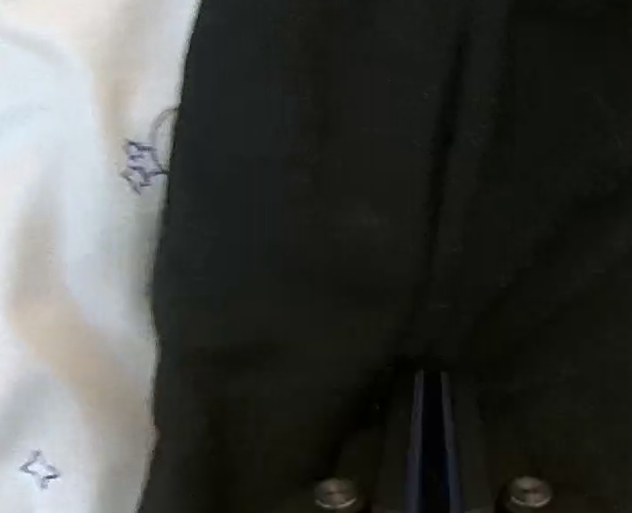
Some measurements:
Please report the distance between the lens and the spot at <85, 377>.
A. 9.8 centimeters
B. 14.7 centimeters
A
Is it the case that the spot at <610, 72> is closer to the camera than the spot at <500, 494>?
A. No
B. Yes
A
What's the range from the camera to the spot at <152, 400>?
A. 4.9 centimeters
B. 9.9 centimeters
B
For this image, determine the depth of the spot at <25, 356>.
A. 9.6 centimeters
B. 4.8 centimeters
A
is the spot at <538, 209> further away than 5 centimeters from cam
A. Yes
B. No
A
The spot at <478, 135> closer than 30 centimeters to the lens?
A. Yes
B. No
A
